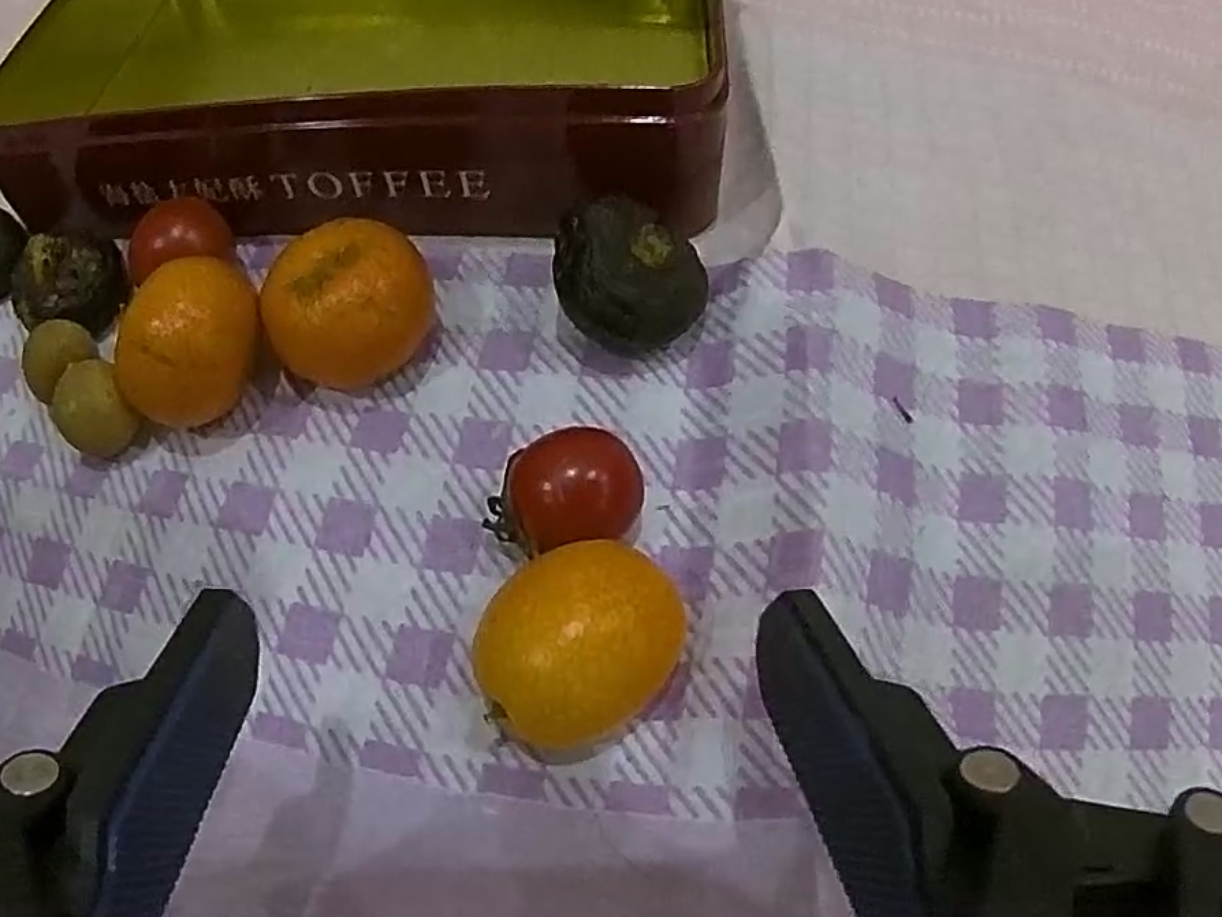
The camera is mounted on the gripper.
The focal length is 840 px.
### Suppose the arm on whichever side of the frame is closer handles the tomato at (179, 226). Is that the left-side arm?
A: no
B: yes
B: yes

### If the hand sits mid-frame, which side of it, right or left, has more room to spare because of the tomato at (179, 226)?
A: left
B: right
B: right

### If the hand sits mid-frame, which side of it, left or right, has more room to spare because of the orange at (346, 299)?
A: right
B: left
A: right

